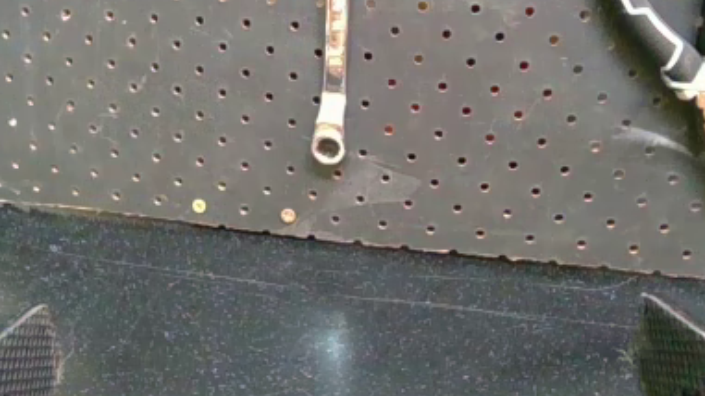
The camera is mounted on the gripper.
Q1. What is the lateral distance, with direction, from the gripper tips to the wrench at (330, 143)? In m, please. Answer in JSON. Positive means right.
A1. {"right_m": -0.014}

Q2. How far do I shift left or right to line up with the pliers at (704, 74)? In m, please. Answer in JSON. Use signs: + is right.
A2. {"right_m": 0.162}

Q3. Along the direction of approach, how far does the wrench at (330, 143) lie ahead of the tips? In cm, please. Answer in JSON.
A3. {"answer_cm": 21.5}

